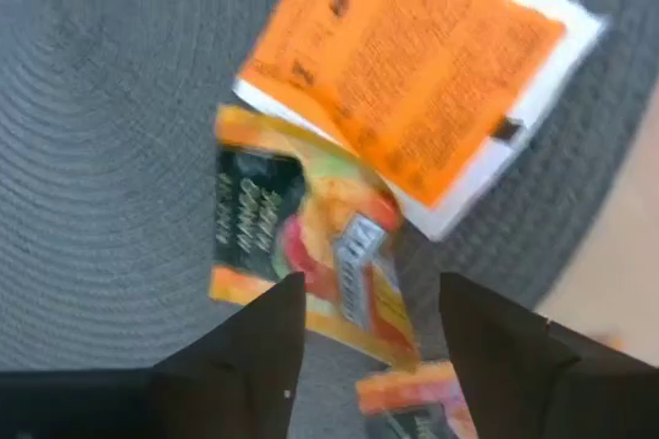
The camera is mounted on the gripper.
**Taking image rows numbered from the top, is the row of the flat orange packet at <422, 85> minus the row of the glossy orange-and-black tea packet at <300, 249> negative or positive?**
negative

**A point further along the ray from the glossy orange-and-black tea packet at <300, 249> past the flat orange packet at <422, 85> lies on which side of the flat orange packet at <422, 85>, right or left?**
right

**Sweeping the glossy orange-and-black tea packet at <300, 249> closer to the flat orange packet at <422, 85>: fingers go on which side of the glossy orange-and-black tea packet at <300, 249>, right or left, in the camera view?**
left

